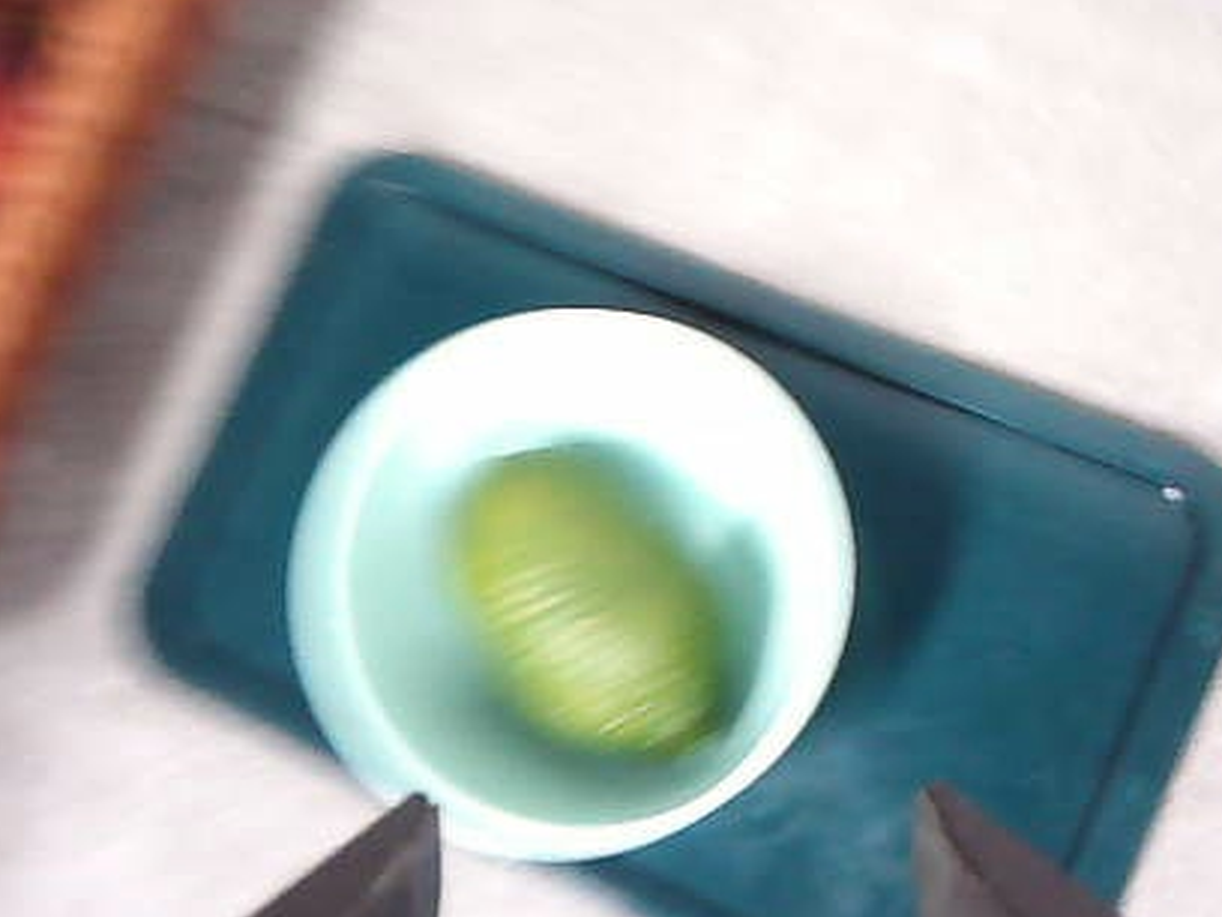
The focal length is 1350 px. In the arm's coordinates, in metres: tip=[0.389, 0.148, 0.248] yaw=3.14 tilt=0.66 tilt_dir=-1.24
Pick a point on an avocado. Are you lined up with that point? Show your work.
Avocado: pixel (588, 600)
Going straight down, the gripper lands at: (885, 847)
Gap right in the image ≈ -0.059 m
Gap up in the image ≈ 0.053 m
Image right, in the arm's axes = (cos(yaw), sin(yaw)) = (cos(3.14), sin(3.14)) = (-1.000, 0.002)
Image up, in the arm's axes = (-sin(yaw), cos(yaw)) = (-0.002, -1.000)
Move = gap right × image right + gap up × image up = -0.059 × (-1.000, 0.002) + 0.053 × (-0.002, -1.000) = (0.059, -0.053) m
Goal = tip + move = (0.389, 0.148) + (0.059, -0.053) = (0.448, 0.095) m
Distance to move = √(0.059² + (-0.053)²) = 0.079 m
Lined up (within 0.02 m)? 0.079 ≥ 0.02, so no
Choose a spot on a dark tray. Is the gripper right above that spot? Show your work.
Dark tray: pixel (1034, 606)
Going straight down, the gripper lands at: (885, 847)
Gap right in the image ≈ 0.038 m
Gap up in the image ≈ 0.058 m
Image right, in the arm's axes = (cos(yaw), sin(yaw)) = (cos(3.14), sin(3.14)) = (-1.000, 0.002)
Image up, in the arm's axes = (-sin(yaw), cos(yaw)) = (-0.002, -1.000)
Move = gap right × image right + gap up × image up = 0.038 × (-1.000, 0.002) + 0.058 × (-0.002, -1.000) = (-0.038, -0.058) m
Goal = tip + move = (0.389, 0.148) + (-0.038, -0.058) = (0.351, 0.090) m
Distance to move = √((-0.038)² + (-0.058)²) = 0.069 m
Lined up (within 0.02 m)? 0.069 ≥ 0.02, so no
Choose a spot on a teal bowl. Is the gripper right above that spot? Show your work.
Teal bowl: pixel (366, 663)
Going straight down, the gripper lands at: (885, 847)
Gap right in the image ≈ -0.112 m
Gap up in the image ≈ 0.040 m
Image right, in the arm's axes = (cos(yaw), sin(yaw)) = (cos(3.14), sin(3.14)) = (-1.000, 0.002)
Image up, in the arm's axes = (-sin(yaw), cos(yaw)) = (-0.002, -1.000)
Move = gap right × image right + gap up × image up = -0.112 × (-1.000, 0.002) + 0.040 × (-0.002, -1.000) = (0.112, -0.040) m
Goal = tip + move = (0.389, 0.148) + (0.112, -0.040) = (0.501, 0.108) m
Distance to move = √(0.112² + (-0.040)²) = 0.119 m
Lined up (within 0.02 m)? 0.119 ≥ 0.02, so no
